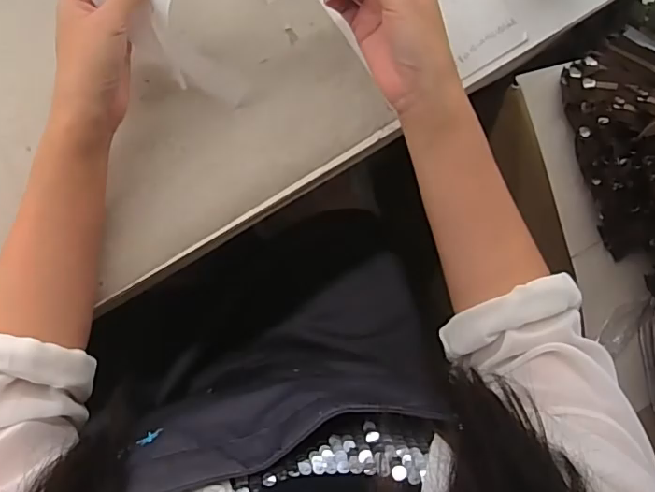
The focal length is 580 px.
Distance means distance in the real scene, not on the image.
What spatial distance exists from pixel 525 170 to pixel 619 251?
129mm

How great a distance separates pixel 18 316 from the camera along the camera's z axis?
1.079ft

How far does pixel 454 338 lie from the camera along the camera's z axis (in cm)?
43.9

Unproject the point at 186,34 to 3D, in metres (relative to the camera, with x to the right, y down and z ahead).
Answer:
(-0.105, -0.168, 0.424)

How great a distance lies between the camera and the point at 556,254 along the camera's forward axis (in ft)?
1.778

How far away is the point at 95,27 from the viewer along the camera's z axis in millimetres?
324

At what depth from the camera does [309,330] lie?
0.613 m

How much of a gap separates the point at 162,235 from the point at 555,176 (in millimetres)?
370

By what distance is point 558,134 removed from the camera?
1.732 ft

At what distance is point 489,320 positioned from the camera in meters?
0.412

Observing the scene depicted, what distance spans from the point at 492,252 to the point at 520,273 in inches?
1.23

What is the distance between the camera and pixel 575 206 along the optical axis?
20.85 inches

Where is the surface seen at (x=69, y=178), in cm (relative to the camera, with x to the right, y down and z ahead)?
(-16.0, -4.3, 33.2)

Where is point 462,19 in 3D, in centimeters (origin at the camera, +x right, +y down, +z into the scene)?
(13.1, -19.8, 48.3)

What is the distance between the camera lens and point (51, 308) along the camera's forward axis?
0.338 m
